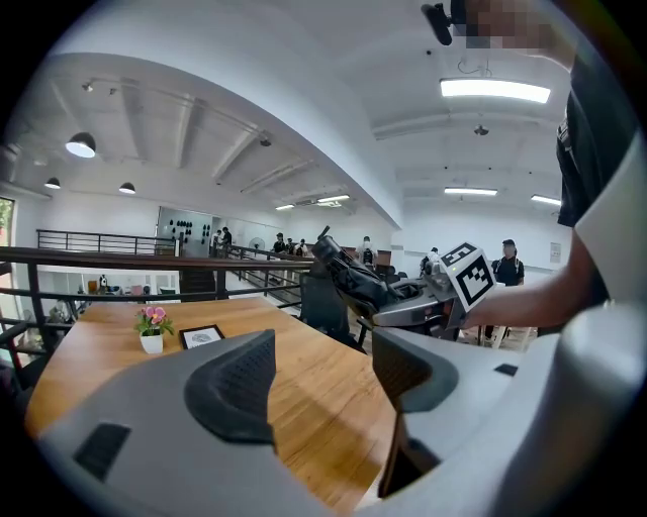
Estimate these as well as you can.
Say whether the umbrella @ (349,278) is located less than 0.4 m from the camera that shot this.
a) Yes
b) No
a
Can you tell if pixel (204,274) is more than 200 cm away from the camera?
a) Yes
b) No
a
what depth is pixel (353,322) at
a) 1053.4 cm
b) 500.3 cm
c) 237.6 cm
c
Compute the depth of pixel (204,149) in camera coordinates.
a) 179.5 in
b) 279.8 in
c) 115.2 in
c
